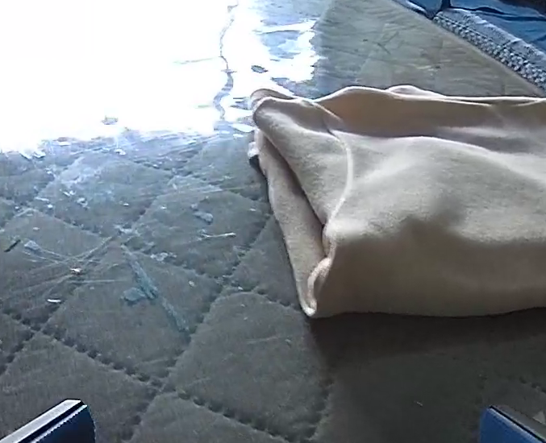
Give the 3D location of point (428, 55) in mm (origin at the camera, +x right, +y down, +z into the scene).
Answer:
(124, -134, 455)

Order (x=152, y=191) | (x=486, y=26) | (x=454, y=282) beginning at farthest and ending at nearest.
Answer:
(x=486, y=26) → (x=152, y=191) → (x=454, y=282)

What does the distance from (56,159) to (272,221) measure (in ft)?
0.384

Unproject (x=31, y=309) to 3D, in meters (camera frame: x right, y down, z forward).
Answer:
(-0.093, 0.033, 0.214)

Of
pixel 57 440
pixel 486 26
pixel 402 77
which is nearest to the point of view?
pixel 57 440

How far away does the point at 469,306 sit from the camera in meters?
0.226

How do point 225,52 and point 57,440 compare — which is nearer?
point 57,440

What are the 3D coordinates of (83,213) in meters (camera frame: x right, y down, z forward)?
(-0.086, -0.004, 0.262)

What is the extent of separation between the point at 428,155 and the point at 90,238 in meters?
0.163

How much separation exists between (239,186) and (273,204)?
28 mm

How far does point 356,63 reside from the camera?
0.424m

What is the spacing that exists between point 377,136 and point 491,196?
7.1 cm

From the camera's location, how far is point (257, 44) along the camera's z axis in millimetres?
433

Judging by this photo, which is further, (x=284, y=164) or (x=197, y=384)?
(x=284, y=164)

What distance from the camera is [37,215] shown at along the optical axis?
0.845 feet

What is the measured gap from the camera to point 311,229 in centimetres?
25.0

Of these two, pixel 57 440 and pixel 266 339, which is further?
pixel 266 339

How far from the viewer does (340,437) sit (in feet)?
0.613

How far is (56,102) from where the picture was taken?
1.110ft

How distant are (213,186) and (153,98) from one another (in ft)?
0.316

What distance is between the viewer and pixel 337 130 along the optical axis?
30.6 centimetres

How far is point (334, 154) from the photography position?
27.3 centimetres

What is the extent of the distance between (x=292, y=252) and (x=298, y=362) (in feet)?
0.160
